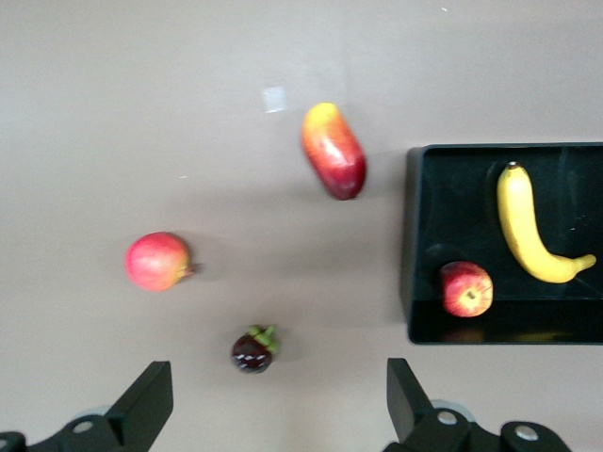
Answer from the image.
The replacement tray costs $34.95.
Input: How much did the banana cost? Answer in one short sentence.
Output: I can't tell what the banana cost from the photo.
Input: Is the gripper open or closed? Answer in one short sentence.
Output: The gripper is open.
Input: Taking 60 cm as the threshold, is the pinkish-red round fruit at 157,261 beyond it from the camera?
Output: no
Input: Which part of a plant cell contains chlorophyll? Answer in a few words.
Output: The chloroplasts
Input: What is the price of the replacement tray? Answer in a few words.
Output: $34.95
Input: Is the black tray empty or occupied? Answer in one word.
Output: Occupied
